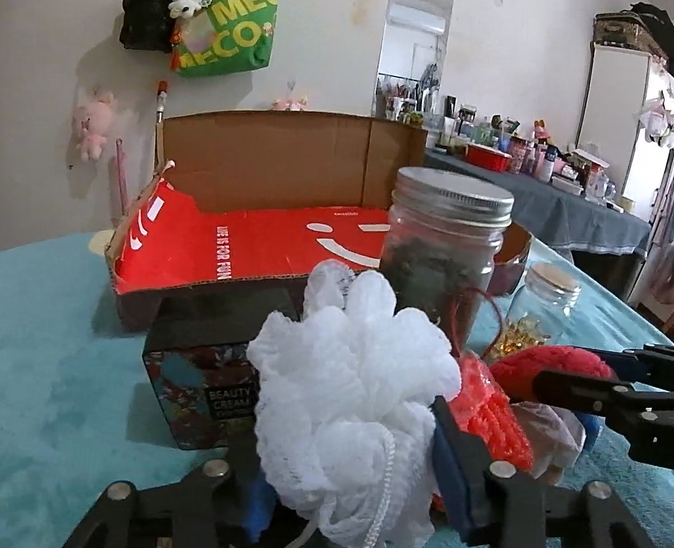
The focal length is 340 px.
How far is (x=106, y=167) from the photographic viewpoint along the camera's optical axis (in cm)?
105.3

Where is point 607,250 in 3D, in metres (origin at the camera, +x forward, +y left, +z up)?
(1.097, -1.112, 0.138)

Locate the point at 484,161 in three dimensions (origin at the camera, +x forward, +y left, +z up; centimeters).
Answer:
(108.7, -50.8, 41.2)

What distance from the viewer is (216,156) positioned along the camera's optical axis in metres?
0.410

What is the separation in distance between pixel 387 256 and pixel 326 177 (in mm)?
331

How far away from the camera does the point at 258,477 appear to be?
0.241ft

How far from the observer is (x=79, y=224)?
3.645 feet

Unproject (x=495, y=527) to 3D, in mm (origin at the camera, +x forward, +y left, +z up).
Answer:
(54, -35, -55)

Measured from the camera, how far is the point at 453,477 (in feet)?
0.234

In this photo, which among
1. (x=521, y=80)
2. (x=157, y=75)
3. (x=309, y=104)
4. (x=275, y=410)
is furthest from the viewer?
(x=521, y=80)

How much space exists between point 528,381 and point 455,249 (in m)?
0.086

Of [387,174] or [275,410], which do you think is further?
[387,174]

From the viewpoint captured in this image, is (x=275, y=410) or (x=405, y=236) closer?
(x=275, y=410)

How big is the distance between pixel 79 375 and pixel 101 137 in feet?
3.762

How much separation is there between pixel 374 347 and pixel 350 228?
0.350 metres

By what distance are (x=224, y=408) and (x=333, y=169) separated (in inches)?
15.38

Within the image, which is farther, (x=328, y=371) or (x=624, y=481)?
(x=624, y=481)

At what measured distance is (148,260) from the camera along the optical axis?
270 mm

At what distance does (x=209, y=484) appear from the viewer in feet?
0.216

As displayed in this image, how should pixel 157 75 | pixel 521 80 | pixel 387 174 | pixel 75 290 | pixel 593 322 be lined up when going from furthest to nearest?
pixel 521 80 > pixel 157 75 > pixel 387 174 > pixel 593 322 > pixel 75 290

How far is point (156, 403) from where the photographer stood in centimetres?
17.6

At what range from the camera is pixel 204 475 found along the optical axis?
69 mm

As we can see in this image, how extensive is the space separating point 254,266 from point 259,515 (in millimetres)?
277
